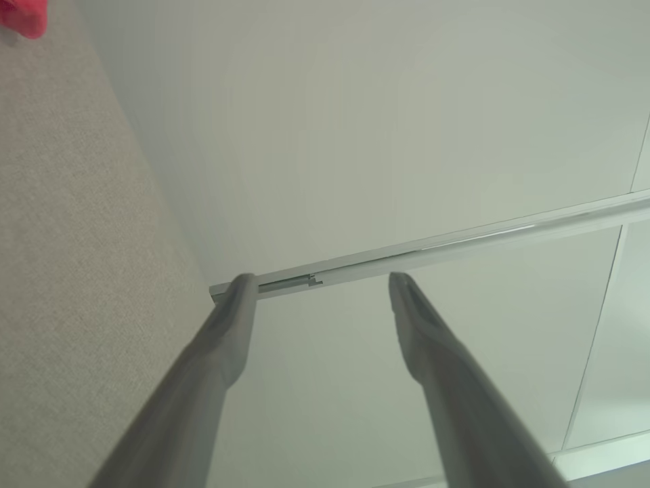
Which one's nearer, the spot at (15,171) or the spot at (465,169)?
The spot at (15,171).
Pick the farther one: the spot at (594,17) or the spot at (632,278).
The spot at (632,278).
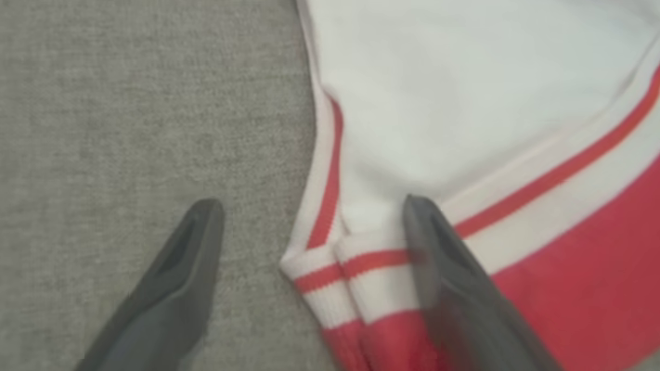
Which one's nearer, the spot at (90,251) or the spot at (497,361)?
The spot at (497,361).
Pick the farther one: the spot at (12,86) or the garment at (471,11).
The garment at (471,11).
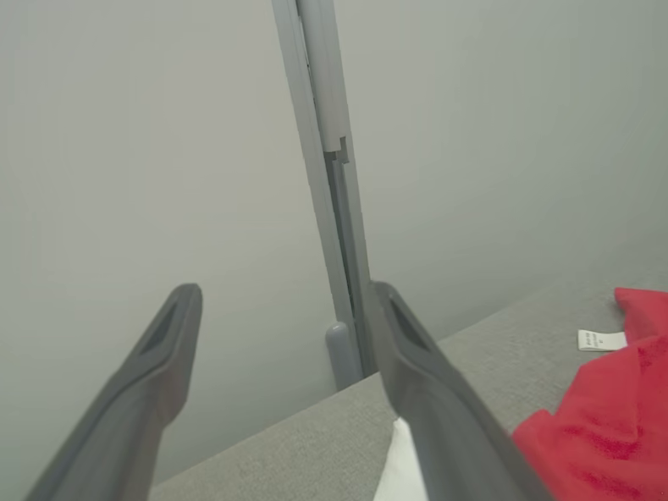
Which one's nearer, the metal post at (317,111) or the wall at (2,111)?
The wall.
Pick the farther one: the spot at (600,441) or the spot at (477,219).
The spot at (477,219).
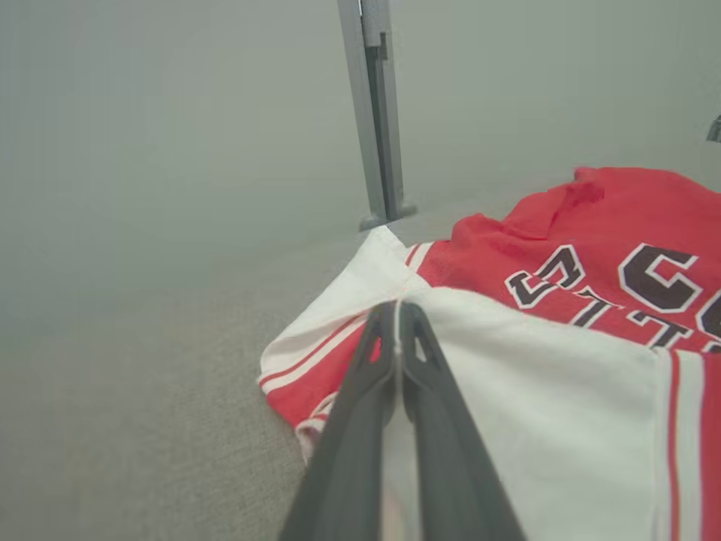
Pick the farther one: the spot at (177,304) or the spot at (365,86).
The spot at (365,86).
